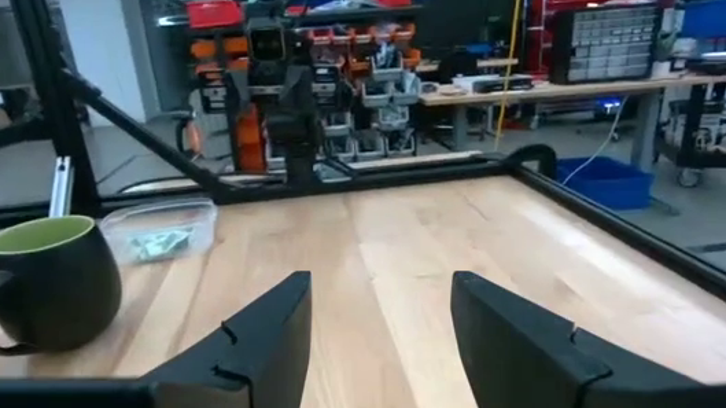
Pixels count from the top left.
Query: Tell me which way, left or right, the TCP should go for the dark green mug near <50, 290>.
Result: left
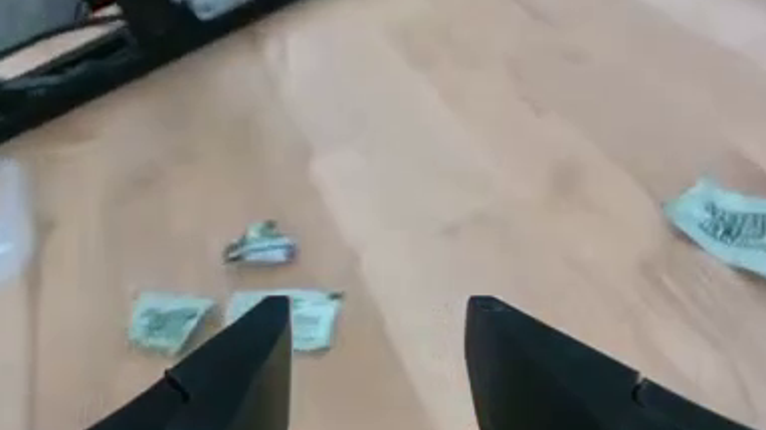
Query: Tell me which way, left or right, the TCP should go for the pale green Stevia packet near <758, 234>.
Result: right
